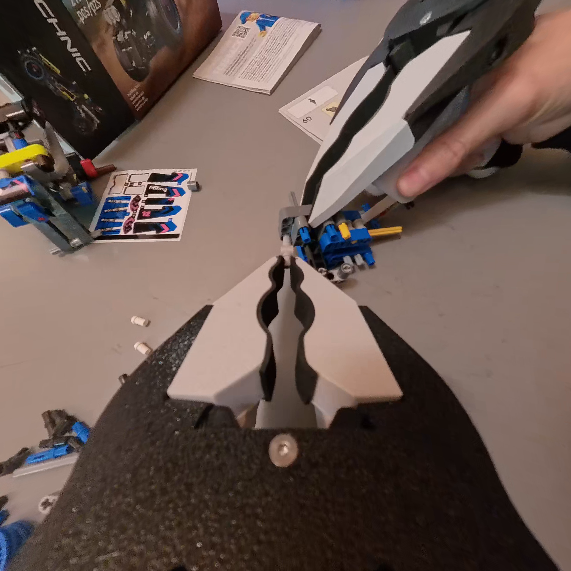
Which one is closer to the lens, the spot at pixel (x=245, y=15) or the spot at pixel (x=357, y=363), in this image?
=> spot at pixel (x=357, y=363)
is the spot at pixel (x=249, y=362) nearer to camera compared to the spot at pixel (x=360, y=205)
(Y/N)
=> Y.
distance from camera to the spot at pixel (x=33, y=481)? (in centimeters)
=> 13.8
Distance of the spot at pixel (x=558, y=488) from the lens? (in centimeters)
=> 11.7
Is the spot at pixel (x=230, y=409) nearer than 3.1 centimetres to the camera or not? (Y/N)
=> N.
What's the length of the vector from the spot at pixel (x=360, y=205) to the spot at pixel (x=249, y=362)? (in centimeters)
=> 16.2
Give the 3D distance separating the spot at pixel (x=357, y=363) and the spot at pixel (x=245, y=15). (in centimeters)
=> 43.4
